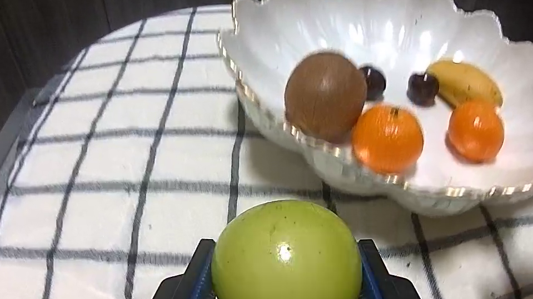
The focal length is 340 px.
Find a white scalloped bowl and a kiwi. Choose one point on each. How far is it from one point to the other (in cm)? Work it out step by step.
White scalloped bowl: at (389, 28), depth ≈ 33.8 cm
Kiwi: at (324, 95), depth ≈ 21.4 cm
Gap in the image plane ≈ 13.4 cm
Depth gap = 33.8 - 21.4 = 12.4 cm
Total distance = sqrt(gap in the image plane^2 + depth gap^2) = sqrt(13.4^2 + 12.4^2) = 18.3 cm
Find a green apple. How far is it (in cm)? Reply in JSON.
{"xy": [288, 260], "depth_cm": 8.9}
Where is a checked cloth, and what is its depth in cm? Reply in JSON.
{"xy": [139, 155], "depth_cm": 23.6}
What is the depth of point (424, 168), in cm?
23.3
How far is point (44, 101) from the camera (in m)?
0.272
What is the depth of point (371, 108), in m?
0.219
